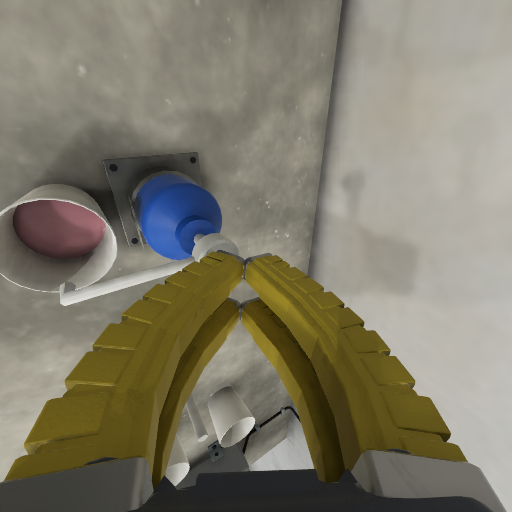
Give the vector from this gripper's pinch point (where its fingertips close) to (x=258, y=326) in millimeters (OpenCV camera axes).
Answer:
(10, 19, -16)

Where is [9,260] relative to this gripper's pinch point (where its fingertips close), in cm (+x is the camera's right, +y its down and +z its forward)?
(-18.5, -1.5, 4.4)

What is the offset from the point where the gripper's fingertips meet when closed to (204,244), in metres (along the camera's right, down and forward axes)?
(-0.026, -0.026, 0.017)

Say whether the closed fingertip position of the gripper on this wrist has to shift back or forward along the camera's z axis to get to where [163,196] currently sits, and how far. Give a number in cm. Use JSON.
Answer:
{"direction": "forward", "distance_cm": 5.5}

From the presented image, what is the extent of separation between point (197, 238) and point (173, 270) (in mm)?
41

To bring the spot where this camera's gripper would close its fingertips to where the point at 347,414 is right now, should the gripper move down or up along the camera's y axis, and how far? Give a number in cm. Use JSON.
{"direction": "down", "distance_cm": 2.3}

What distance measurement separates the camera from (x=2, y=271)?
0.581ft

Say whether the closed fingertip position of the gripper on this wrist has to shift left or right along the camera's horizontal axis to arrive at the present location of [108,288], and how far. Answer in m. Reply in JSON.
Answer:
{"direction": "left", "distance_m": 0.079}

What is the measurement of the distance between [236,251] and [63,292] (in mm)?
104

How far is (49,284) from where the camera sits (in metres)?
0.203

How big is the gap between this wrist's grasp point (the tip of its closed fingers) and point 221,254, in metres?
0.027

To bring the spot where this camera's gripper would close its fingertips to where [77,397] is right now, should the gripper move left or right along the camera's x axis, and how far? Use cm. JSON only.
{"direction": "left", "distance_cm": 3.4}

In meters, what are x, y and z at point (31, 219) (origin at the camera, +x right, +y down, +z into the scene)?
(-0.197, -0.032, 0.212)

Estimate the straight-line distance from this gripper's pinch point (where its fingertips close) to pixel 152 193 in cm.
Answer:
12.4

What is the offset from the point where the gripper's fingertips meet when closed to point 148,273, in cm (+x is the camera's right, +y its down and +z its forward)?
(-6.0, -0.8, 0.7)

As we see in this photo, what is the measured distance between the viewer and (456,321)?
0.300 meters

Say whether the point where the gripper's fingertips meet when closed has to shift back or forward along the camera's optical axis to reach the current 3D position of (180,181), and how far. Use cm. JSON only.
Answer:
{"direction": "forward", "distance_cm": 7.0}

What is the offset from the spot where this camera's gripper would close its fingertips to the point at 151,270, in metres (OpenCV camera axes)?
(-0.058, -0.009, 0.009)

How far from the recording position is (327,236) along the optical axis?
44.8cm
